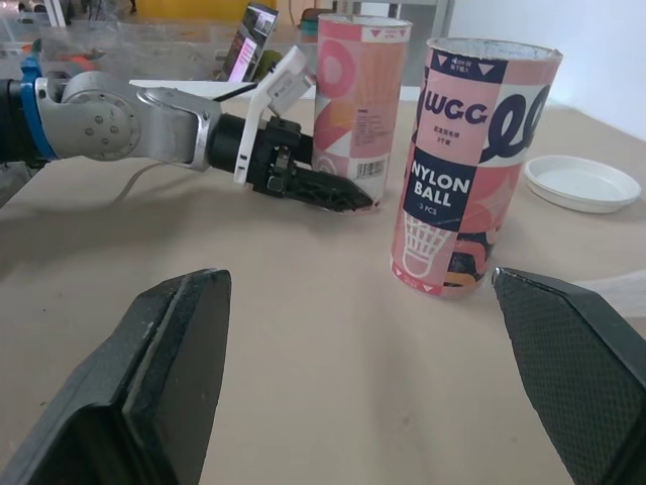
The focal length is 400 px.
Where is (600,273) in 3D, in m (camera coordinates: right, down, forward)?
(0.205, 0.023, 0.293)

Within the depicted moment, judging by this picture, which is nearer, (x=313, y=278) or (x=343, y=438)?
(x=343, y=438)

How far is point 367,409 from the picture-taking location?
7.50 inches

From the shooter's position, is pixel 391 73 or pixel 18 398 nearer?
pixel 18 398

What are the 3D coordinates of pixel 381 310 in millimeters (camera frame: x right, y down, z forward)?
(34, 42, 247)

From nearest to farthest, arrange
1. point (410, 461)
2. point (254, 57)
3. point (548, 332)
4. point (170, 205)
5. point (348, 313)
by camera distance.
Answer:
point (548, 332)
point (410, 461)
point (348, 313)
point (170, 205)
point (254, 57)

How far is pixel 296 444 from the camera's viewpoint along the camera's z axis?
6.84 inches

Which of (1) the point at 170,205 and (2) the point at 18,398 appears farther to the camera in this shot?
(1) the point at 170,205

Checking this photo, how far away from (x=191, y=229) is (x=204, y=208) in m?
0.033

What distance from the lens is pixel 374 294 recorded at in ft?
0.852

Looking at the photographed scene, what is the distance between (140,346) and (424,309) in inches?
8.39

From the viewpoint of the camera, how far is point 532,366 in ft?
0.275

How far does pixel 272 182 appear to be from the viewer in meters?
0.313

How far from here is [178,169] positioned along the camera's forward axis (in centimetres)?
38.8

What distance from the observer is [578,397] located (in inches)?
2.73

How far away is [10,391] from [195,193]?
206mm

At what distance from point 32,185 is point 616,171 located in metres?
0.578

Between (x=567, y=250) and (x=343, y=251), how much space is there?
0.593 ft

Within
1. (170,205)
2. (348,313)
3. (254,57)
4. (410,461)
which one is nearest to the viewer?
(410,461)

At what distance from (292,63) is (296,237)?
0.129 meters

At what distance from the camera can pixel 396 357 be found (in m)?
0.218

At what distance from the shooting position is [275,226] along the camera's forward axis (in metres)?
0.318

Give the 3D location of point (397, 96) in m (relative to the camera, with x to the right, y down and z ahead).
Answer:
(0.056, -0.114, 0.308)
